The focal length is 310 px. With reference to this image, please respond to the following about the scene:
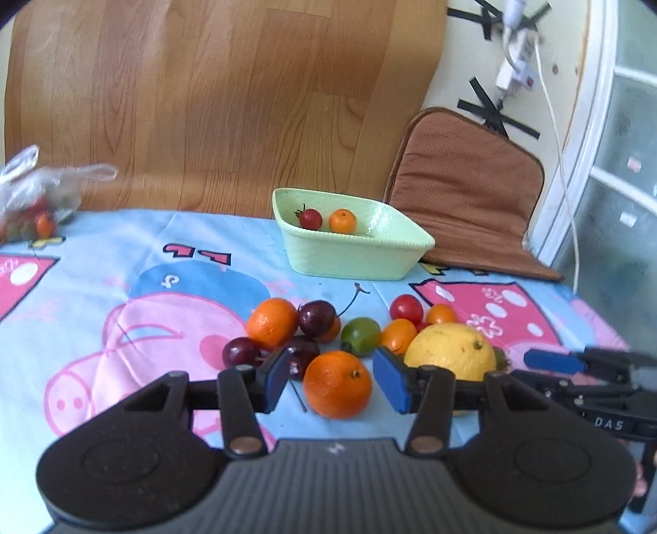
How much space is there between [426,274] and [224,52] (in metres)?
0.416

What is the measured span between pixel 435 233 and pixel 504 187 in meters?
0.204

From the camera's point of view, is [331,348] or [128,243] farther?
[128,243]

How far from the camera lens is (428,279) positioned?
1.174ft

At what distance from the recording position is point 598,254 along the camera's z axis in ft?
1.610

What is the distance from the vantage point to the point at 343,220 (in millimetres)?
412

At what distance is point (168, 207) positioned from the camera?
0.407 m

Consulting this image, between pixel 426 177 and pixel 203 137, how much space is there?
0.371 metres

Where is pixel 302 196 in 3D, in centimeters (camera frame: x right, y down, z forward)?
(-4.8, -12.1, 41.9)

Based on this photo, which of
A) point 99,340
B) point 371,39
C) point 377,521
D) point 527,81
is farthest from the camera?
point 527,81

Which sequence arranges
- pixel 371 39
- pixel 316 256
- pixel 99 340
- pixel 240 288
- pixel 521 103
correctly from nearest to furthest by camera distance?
1. pixel 99 340
2. pixel 240 288
3. pixel 316 256
4. pixel 371 39
5. pixel 521 103

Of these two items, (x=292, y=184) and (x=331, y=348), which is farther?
(x=292, y=184)

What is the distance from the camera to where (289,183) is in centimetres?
47.4

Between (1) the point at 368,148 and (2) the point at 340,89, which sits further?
(1) the point at 368,148

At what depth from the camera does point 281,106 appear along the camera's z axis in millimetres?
390

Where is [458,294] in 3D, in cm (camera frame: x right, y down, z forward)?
(14.7, 1.4, 34.9)

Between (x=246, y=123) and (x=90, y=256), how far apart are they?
28.5cm

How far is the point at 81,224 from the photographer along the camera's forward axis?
0.995ft

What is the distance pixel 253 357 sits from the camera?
0.605ft

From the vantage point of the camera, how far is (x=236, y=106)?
0.374 metres

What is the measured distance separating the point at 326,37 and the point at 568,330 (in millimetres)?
532

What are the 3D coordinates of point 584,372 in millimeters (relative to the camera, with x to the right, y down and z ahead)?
(217, 79, 193)

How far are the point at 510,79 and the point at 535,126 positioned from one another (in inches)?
6.36
